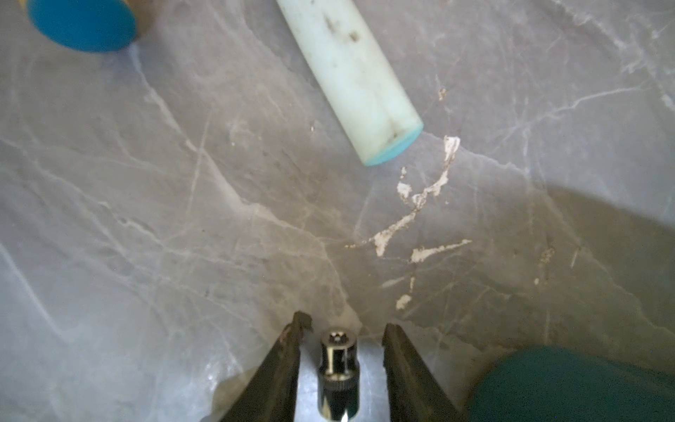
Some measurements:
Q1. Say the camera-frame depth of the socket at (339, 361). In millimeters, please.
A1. 87 mm

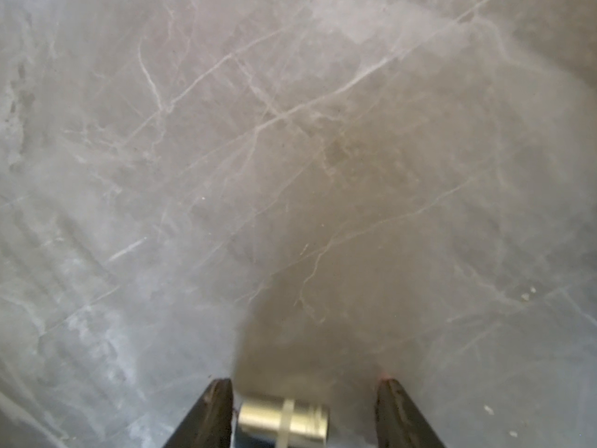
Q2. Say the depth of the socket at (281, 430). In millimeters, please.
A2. 93 mm

